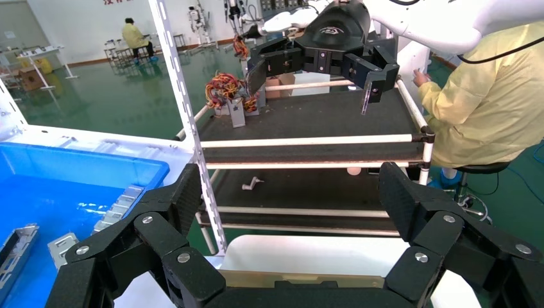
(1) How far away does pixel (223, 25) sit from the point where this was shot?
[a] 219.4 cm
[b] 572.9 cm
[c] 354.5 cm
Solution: b
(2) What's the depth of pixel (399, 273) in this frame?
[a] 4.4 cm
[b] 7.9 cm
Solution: b
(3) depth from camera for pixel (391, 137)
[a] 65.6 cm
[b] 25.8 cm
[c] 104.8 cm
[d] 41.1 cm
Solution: c
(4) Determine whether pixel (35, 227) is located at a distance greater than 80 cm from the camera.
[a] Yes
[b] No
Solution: b
